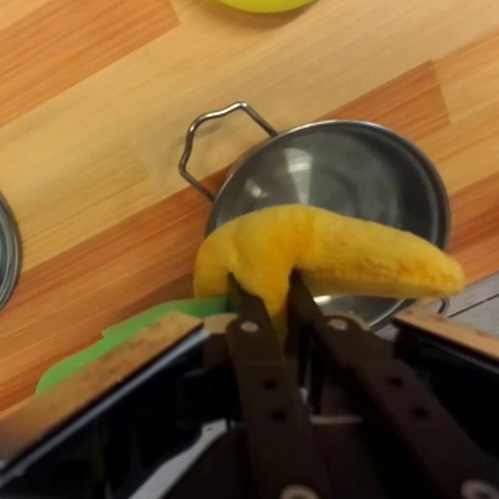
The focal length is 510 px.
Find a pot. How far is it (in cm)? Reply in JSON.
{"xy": [358, 167], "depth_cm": 21.9}
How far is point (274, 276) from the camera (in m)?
0.153
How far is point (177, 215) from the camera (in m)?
0.234
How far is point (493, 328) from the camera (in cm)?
22.6
